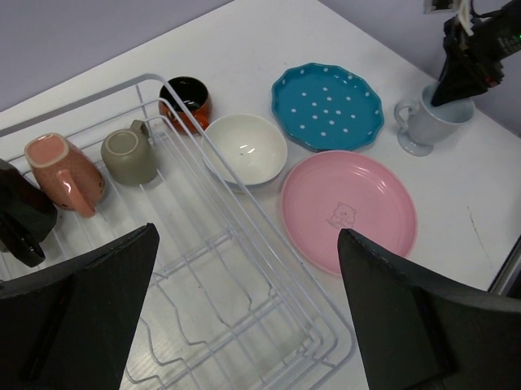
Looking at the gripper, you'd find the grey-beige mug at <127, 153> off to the left in this shot.
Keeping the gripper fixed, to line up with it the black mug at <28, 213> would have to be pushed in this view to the right.
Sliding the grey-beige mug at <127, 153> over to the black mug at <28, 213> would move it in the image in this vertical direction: down.
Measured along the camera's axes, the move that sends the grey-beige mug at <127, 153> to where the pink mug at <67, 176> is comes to 4.9 cm left, 3.1 cm down and 4.2 cm back.
